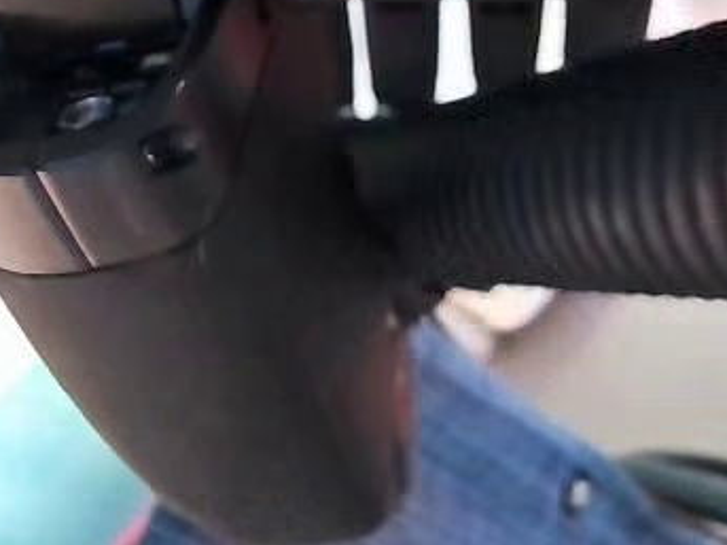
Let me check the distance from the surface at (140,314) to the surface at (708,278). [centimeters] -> Estimated: 6.2 cm.
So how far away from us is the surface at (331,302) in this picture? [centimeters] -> Roughly 8.1 cm.
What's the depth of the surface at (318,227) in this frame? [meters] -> It's roughly 0.077 m from the lens.
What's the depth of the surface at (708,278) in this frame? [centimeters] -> About 7.2 cm.
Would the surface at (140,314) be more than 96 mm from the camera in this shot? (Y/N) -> N.
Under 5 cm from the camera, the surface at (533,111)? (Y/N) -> N.
